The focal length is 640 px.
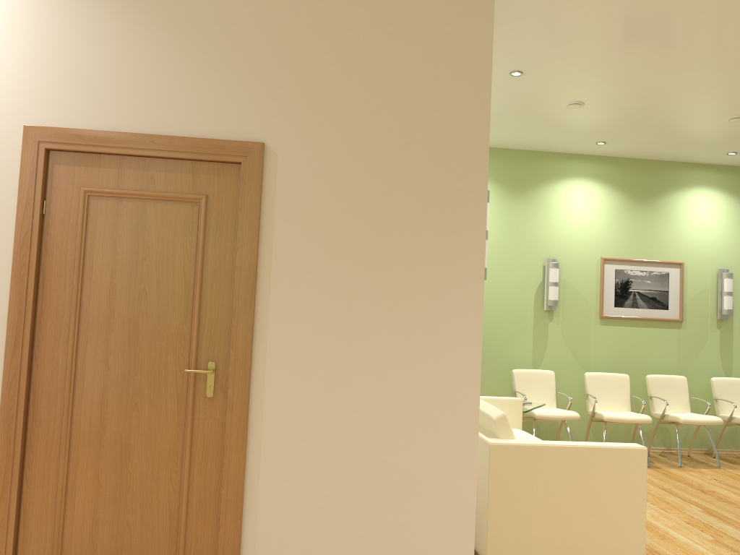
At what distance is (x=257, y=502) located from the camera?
2.79 metres

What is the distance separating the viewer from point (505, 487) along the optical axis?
334 cm

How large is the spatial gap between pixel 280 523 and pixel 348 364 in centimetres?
75

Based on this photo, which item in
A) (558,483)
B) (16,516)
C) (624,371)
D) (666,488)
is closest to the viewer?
(16,516)

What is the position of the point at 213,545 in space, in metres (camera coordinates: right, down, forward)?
(-0.68, 1.16, 2.77)

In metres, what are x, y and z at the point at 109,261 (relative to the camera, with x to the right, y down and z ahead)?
(-1.14, -0.07, 2.80)

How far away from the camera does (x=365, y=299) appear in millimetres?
2893

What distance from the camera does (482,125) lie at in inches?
118

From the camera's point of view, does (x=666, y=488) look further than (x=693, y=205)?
No

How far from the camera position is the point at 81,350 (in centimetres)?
276

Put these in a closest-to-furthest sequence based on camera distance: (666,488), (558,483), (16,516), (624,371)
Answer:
(16,516) < (558,483) < (666,488) < (624,371)

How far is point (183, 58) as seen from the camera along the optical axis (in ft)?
9.42

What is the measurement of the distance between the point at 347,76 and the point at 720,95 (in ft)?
12.9

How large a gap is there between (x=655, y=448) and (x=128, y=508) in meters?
6.26

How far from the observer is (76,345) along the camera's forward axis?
2.76 meters

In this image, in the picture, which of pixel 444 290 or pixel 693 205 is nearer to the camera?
pixel 444 290

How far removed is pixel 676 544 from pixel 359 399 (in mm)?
2657

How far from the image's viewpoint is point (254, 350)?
9.28ft

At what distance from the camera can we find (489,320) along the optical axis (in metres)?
7.14

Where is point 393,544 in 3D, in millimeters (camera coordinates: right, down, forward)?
(104, 1185, 2843)

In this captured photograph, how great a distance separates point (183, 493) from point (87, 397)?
0.58 meters

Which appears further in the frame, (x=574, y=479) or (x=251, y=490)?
(x=574, y=479)

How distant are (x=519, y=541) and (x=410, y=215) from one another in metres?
1.80
